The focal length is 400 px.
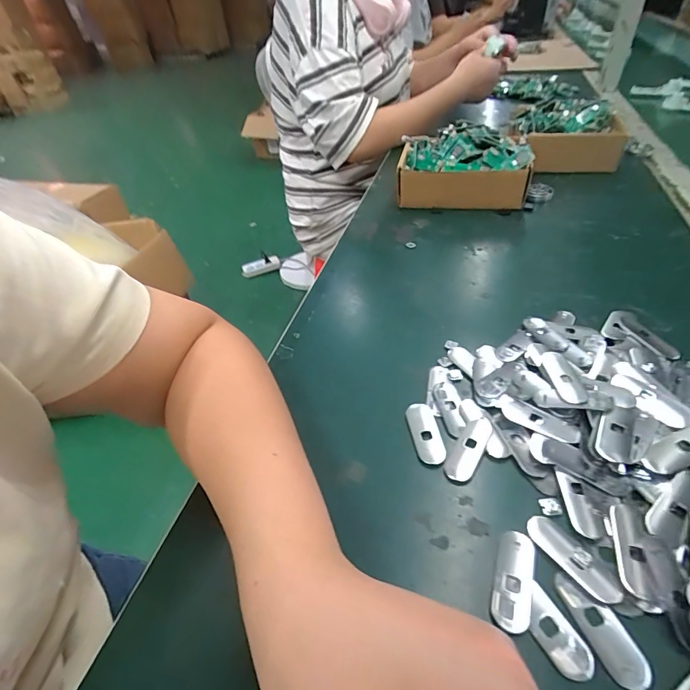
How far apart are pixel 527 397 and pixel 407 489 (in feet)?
0.366

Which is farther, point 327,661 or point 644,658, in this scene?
point 644,658

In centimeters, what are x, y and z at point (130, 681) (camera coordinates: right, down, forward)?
(-12.7, 20.0, 24.0)

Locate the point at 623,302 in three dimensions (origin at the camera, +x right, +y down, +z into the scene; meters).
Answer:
(0.255, -0.039, 0.369)

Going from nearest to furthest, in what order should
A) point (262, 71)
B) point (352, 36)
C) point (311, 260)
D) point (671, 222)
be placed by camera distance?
point (671, 222) < point (352, 36) < point (262, 71) < point (311, 260)

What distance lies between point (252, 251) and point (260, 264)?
0.447 m

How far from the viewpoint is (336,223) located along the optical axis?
917 millimetres

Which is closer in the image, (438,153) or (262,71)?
(438,153)

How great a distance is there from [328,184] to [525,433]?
2.439 ft

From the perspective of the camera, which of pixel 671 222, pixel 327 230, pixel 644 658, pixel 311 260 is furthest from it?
pixel 311 260

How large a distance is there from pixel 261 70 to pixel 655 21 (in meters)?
1.402

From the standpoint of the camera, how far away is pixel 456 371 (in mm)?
325

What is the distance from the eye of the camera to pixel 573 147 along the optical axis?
1.850 feet

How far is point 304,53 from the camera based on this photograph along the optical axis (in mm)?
678

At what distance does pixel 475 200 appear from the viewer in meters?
0.528

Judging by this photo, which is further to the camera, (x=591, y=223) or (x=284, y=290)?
(x=284, y=290)

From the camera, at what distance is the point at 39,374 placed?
202 mm

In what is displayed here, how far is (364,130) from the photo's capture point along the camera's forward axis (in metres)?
0.710

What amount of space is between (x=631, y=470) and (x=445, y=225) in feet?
1.185

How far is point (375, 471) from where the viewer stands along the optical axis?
0.272 metres

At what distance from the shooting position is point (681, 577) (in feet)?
0.675

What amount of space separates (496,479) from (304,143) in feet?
2.624

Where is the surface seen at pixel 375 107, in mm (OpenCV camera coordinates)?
(54, -412, 700)
